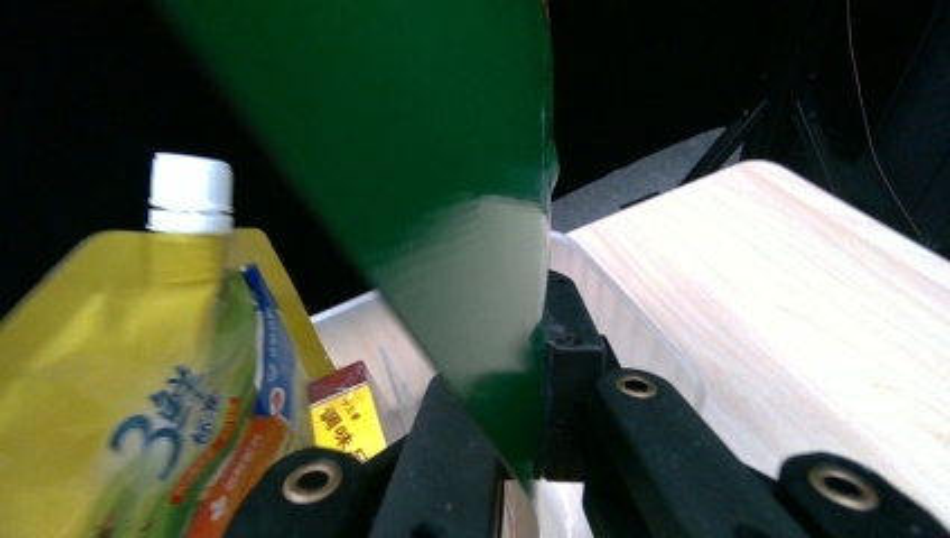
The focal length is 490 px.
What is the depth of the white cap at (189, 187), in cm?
14.0
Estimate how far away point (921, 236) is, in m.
1.045
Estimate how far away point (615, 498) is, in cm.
6.7
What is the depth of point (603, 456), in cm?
6.9
